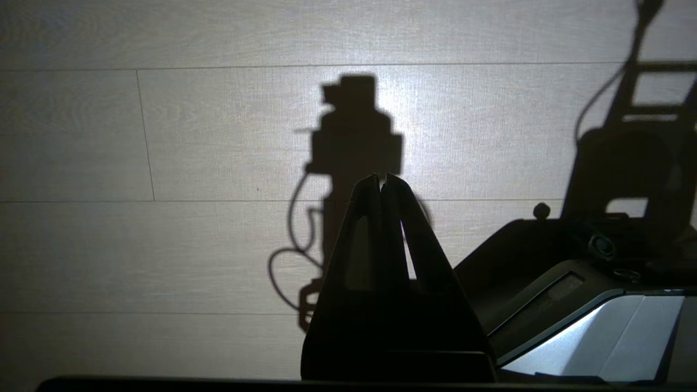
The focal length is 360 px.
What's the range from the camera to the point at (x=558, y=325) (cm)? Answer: I'd say 32.2 cm.
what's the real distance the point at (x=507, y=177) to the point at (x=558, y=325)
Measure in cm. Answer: About 26.1 cm apart.
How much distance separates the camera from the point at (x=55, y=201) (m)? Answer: I'd estimate 0.566 m.
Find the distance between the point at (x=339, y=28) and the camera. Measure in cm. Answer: I'd say 48.6 cm.
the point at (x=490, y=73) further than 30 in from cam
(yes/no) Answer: No.
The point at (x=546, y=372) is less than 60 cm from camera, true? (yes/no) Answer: Yes.
